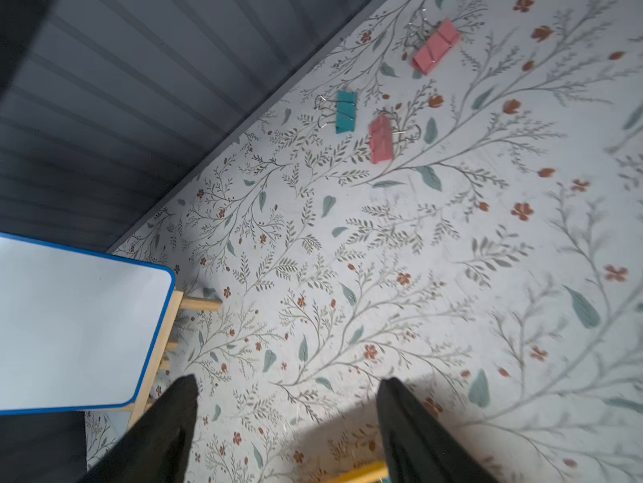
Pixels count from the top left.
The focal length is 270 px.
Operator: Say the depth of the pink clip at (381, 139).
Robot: It's roughly 0.352m from the lens.
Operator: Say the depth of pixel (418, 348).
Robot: It's roughly 0.312m from the lens.
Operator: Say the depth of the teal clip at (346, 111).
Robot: It's roughly 0.375m from the lens.
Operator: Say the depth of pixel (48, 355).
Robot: It's roughly 0.303m from the lens.
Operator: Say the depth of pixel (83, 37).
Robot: It's roughly 0.296m from the lens.
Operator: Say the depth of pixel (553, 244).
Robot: It's roughly 0.279m from the lens.
